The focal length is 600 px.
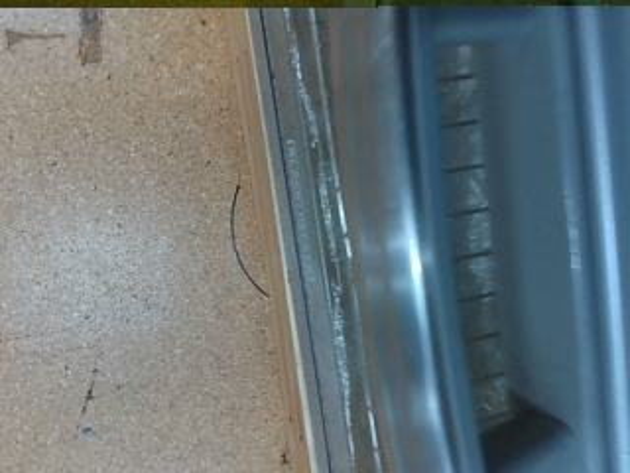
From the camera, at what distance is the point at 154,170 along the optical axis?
0.339 metres

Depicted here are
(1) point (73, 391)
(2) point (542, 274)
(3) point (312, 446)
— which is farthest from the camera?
(1) point (73, 391)

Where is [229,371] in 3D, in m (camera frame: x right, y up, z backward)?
(-0.058, -0.083, -0.367)

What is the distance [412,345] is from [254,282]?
26.1 centimetres

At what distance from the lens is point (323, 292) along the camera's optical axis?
28.4 centimetres

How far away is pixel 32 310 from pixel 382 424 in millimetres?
269

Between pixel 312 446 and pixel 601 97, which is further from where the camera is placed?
pixel 312 446

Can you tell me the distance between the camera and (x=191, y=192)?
0.346 m

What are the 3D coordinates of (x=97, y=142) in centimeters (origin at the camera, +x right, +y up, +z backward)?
(-12.3, 4.9, -32.9)

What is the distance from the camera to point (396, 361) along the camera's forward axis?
0.113 meters

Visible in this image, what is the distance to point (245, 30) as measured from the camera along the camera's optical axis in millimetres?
281

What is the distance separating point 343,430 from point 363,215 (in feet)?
0.684

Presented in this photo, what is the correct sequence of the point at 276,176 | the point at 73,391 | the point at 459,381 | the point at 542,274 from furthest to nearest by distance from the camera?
1. the point at 73,391
2. the point at 276,176
3. the point at 542,274
4. the point at 459,381

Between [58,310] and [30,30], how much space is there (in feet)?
0.488

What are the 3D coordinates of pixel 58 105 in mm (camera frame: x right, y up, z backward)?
(-141, 68, -321)

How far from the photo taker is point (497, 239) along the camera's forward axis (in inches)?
5.95

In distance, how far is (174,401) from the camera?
35.9cm

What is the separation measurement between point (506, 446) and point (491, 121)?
0.247 ft

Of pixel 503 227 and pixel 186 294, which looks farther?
pixel 186 294

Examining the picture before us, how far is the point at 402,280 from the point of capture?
10.8cm

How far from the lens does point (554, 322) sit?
0.141 m

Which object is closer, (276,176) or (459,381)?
(459,381)

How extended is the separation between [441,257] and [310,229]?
176 millimetres
